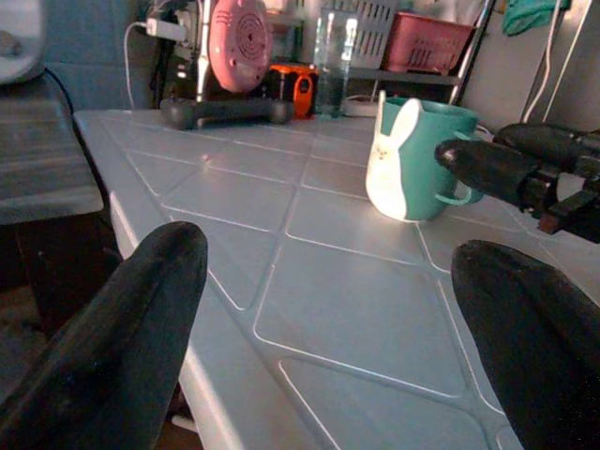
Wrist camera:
Between the spot at pixel column 206, row 415 and the spot at pixel column 375, row 187, the one that lies farther from the camera is the spot at pixel column 375, row 187.
For the spot at pixel column 382, row 75 versus the spot at pixel column 7, row 119, closer to the camera is the spot at pixel column 7, row 119.
Given the spot at pixel column 343, row 424 and the spot at pixel column 560, row 17, the farther one from the lens is the spot at pixel column 560, row 17.
The distance between the lens and the spot at pixel column 242, row 390 is 169 mm.
The direct distance between the spot at pixel column 382, row 75 and the spot at pixel column 7, row 119 works out to 693 mm.
The spot at pixel column 242, row 390 lies at a distance from the spot at pixel column 343, row 424 of about 46 mm.
